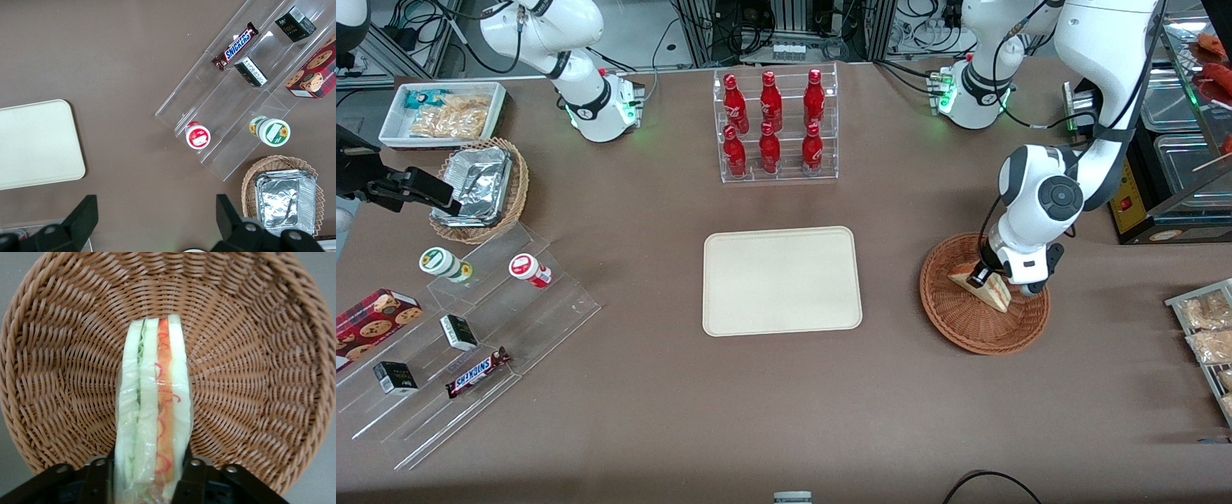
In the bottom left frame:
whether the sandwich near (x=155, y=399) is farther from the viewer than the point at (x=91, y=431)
no
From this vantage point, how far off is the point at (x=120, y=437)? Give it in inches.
Roughly 4.9in from the viewpoint.
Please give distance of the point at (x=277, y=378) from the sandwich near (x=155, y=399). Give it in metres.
Around 0.145m, point to point.
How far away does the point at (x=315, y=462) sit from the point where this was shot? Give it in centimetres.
About 24.8cm from the camera.
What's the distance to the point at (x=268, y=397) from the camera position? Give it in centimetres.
22.1cm.
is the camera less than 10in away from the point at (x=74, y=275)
yes
